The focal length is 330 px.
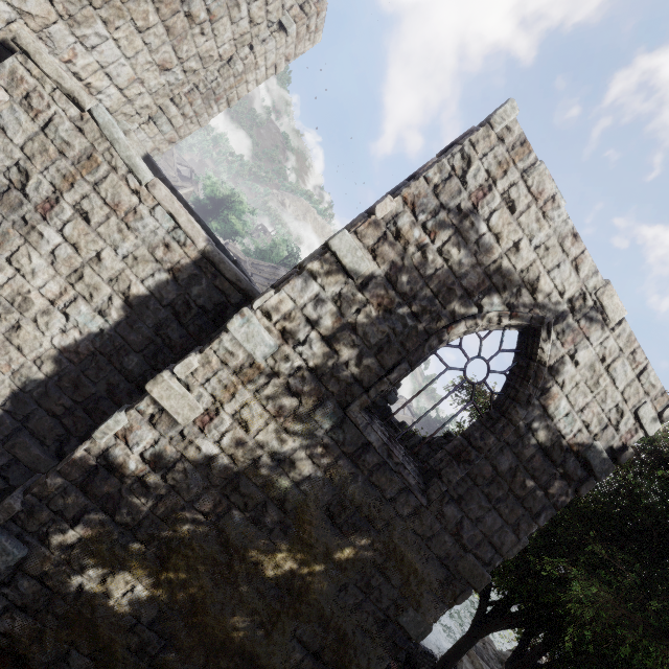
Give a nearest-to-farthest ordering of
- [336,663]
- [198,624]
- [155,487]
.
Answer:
[155,487] → [198,624] → [336,663]

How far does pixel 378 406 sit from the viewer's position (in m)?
11.0

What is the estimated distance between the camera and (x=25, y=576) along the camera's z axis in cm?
441

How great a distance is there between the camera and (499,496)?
555 centimetres

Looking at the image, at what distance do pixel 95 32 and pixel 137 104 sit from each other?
1.98 m

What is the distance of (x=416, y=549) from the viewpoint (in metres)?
5.41

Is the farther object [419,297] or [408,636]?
[408,636]

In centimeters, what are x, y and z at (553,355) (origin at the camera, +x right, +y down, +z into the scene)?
(352, 34, 538)

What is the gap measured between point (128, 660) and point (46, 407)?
391 centimetres

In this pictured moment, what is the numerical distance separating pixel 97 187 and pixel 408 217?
15.4ft

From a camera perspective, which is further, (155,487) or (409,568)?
(409,568)

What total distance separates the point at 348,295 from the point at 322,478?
2.72 meters

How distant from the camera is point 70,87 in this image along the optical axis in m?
4.84

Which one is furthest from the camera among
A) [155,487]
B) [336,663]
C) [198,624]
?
[336,663]

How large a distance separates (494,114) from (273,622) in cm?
812

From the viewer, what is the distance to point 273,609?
5090mm

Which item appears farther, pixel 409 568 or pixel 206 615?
pixel 409 568

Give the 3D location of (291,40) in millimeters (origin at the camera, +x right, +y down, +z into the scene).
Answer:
(-1138, -7718, 8773)

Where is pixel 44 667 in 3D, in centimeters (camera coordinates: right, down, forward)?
(-400, 459, 461)

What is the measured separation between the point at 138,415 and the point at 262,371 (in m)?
1.69

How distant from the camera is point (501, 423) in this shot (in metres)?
5.37

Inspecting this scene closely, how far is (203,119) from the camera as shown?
9.20 meters

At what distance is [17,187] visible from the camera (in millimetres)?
4898
